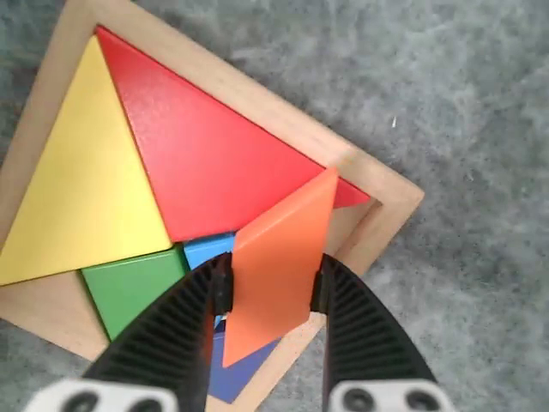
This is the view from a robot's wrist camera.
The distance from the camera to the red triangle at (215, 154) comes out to 12.2 centimeters.
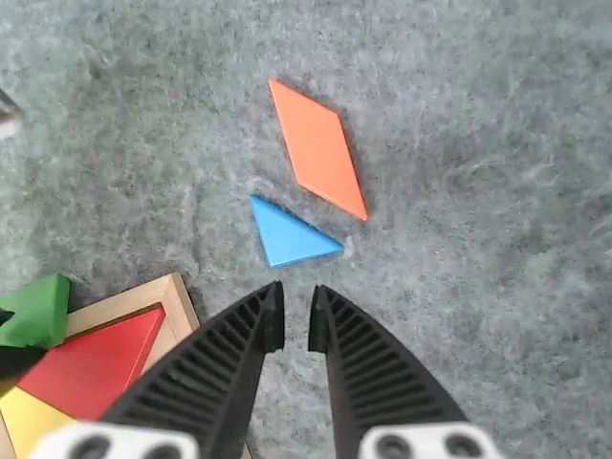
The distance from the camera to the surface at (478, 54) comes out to 18.6 centimeters.
